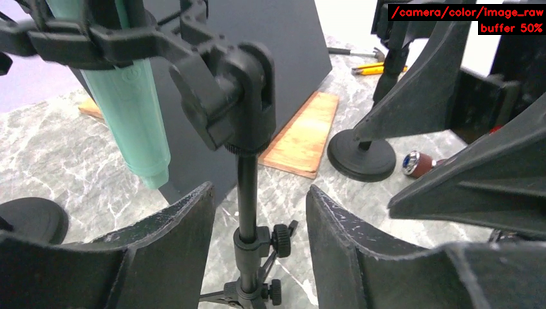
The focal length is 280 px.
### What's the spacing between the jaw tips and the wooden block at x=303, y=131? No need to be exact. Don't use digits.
thirty-four centimetres

